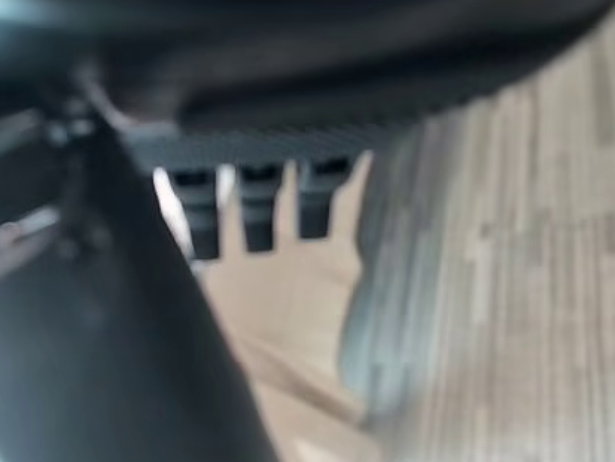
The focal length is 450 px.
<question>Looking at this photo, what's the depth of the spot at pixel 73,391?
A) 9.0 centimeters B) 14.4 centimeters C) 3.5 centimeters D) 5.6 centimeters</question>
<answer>D)</answer>
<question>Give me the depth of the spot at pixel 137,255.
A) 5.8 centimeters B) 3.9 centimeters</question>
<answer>A)</answer>
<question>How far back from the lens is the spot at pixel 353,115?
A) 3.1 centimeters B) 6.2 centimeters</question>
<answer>B)</answer>
